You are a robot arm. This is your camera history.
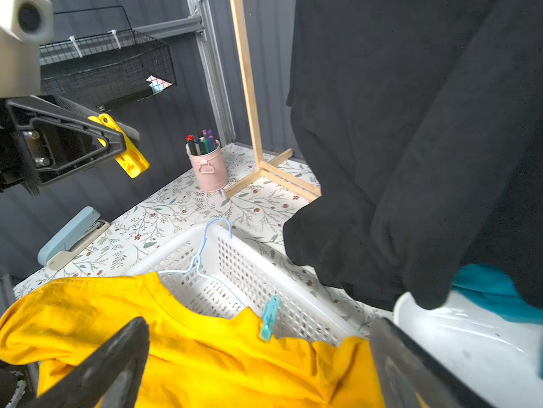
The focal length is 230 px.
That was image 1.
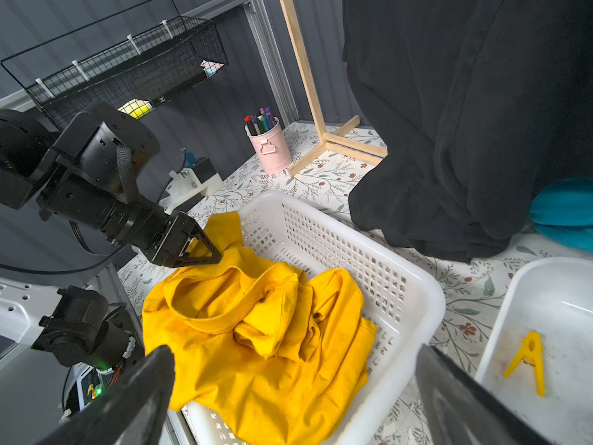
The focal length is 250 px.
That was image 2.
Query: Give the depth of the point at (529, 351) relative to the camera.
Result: Roughly 0.26 meters from the viewpoint.
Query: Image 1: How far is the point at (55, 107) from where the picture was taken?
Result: Maybe 0.18 meters.
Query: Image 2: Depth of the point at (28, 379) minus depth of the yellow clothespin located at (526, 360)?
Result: Roughly 0.24 meters farther from the camera.
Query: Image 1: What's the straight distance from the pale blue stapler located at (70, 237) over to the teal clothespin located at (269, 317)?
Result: My estimate is 0.52 meters.
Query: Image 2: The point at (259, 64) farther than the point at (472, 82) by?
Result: 0.61 meters behind.
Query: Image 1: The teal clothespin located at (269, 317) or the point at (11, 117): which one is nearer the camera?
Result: That would be the point at (11, 117).
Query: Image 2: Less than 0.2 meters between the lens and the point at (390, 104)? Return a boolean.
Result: False
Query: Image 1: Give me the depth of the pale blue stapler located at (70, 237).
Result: 0.52 meters, roughly.
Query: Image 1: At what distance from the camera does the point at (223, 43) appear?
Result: 0.71 meters from the camera.
